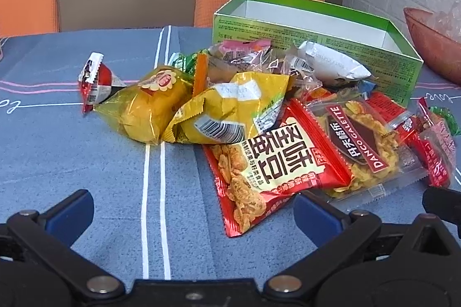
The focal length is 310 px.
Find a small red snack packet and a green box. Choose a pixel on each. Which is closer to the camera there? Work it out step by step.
Small red snack packet: at (259, 173), depth ≈ 20.8 cm
Green box: at (242, 25), depth ≈ 35.3 cm
Comparison: 20.8 < 35.3
Answer: small red snack packet
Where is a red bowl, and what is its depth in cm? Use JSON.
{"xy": [447, 57], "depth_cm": 37.4}
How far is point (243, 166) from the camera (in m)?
0.210
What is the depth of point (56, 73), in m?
0.363
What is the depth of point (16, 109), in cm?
29.6
